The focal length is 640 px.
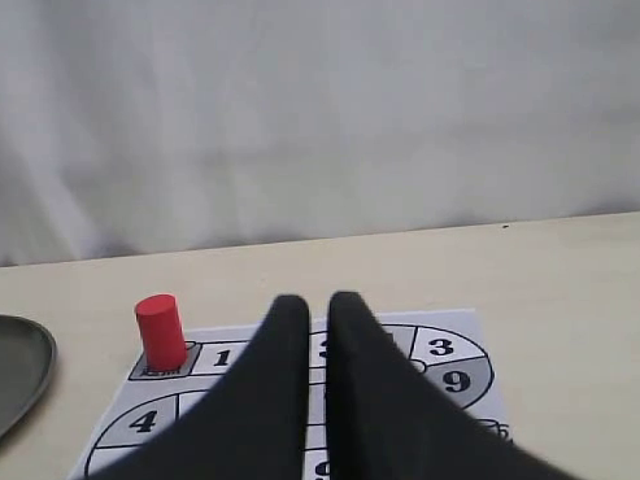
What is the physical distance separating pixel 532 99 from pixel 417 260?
209 mm

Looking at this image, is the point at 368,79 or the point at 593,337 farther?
the point at 368,79

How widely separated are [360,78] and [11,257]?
479 mm

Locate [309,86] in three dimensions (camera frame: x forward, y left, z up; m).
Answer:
(0.679, 0.011, 0.166)

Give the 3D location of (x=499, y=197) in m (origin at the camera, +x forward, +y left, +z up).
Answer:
(0.725, -0.200, 0.048)

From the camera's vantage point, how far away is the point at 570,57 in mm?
657

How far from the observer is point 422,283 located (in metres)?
0.626

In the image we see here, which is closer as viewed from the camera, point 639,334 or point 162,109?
point 639,334

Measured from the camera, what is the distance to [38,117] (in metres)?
0.708

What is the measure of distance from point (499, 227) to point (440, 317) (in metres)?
0.202

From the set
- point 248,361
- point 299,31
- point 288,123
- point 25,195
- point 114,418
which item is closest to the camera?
point 248,361

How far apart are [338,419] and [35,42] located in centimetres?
69.4

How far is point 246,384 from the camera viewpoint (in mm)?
83

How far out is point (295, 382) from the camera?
0.277ft

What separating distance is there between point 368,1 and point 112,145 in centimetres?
32.6

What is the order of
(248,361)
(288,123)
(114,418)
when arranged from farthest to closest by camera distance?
(288,123) → (114,418) → (248,361)

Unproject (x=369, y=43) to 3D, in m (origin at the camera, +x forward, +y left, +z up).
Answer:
(0.658, -0.052, 0.205)

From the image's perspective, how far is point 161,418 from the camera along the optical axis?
0.486 metres

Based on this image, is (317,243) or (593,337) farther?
(317,243)

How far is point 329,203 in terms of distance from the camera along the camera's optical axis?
73.4 centimetres

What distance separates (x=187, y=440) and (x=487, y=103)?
66.2cm

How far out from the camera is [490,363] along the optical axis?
50.3cm

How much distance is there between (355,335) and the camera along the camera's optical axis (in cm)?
9.8
